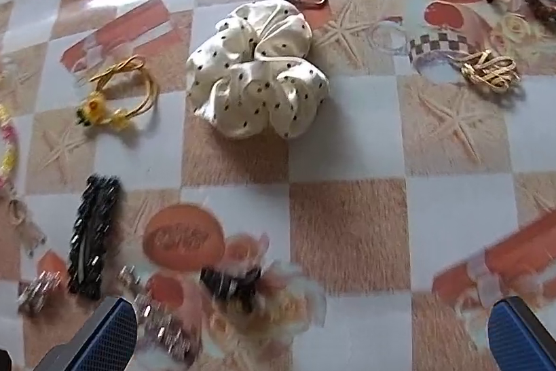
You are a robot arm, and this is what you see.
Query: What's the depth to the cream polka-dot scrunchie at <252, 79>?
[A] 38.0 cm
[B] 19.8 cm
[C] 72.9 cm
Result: B
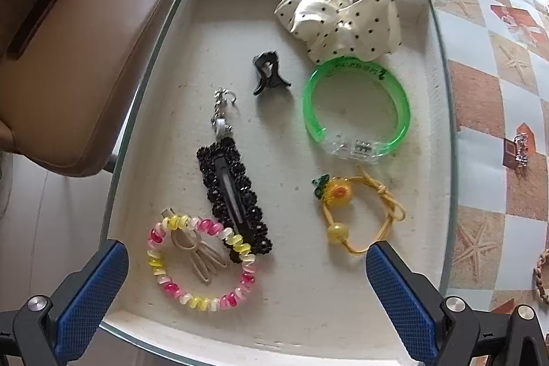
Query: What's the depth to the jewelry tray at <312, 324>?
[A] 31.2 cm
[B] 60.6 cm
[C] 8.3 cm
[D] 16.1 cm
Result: D
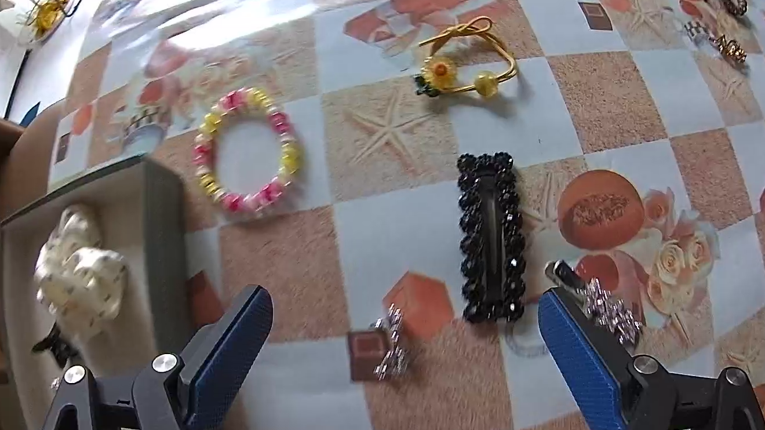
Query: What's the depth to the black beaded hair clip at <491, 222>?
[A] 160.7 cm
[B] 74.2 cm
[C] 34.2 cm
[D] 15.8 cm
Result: D
